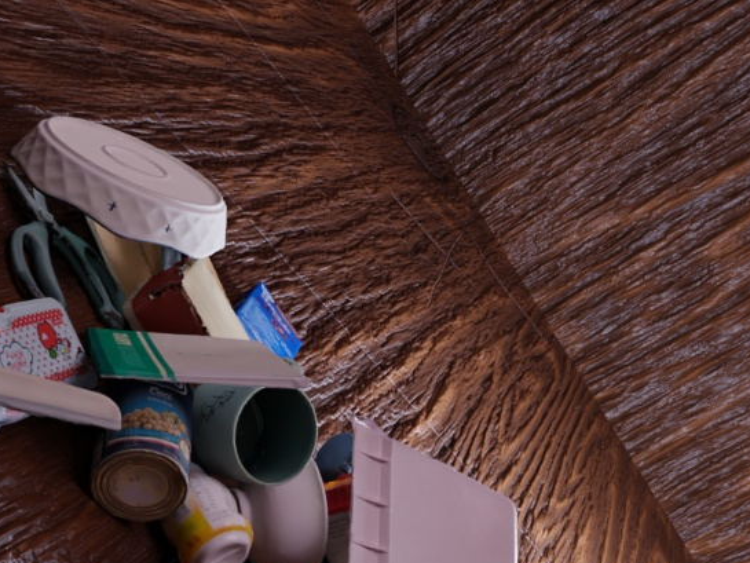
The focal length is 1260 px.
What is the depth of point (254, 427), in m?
1.004
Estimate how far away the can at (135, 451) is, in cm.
97.9
